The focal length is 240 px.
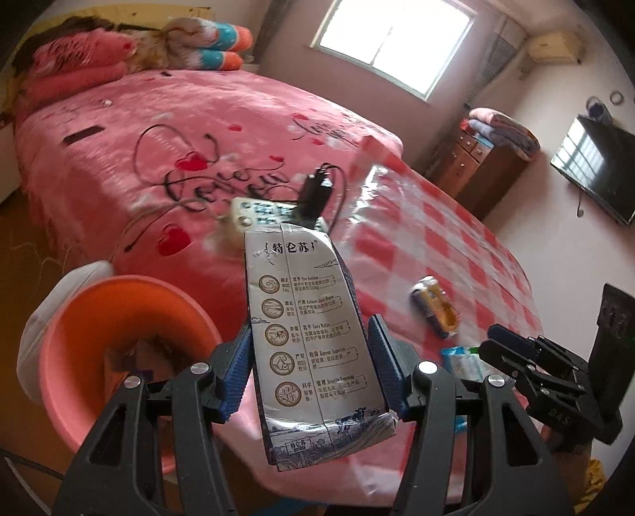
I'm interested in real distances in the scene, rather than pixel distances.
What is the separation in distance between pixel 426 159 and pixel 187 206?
2.614 m

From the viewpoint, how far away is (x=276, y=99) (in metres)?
0.992

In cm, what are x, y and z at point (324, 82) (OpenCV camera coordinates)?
(11.3, -193.4, 214.9)

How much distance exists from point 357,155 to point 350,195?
0.167 meters

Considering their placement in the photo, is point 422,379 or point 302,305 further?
point 302,305

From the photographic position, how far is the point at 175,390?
0.061 meters

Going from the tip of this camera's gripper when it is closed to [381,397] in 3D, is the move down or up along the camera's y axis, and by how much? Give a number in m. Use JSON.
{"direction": "down", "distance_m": 0.026}

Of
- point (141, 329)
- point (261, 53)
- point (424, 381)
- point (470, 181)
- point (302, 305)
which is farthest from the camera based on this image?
point (261, 53)

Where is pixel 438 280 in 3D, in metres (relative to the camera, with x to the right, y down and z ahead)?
(0.178, 0.030, 0.315)

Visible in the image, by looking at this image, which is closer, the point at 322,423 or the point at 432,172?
the point at 322,423

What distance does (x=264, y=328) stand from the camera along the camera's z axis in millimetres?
105

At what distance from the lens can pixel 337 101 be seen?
225.3 cm

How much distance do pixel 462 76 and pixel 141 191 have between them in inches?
111.16

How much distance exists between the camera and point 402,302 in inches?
10.13

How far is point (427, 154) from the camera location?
7.430ft

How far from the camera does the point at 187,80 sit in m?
0.872

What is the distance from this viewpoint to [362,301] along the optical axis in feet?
0.775

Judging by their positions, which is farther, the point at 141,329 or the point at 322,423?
the point at 141,329

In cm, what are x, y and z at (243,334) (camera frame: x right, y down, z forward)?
(-3.0, 3.3, 9.9)

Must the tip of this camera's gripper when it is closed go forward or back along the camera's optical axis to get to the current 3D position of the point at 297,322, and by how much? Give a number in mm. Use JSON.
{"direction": "back", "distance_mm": 21}

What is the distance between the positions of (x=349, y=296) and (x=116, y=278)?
0.245 m

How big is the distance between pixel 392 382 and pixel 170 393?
0.262 ft

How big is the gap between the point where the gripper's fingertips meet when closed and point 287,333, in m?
0.028

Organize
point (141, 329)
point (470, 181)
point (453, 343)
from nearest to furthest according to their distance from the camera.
point (453, 343) < point (141, 329) < point (470, 181)

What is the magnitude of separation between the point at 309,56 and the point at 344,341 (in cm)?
295.0

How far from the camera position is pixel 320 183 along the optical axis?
37.8 cm

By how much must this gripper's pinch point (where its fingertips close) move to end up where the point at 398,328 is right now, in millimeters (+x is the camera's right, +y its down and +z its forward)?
(87, 36, 101)
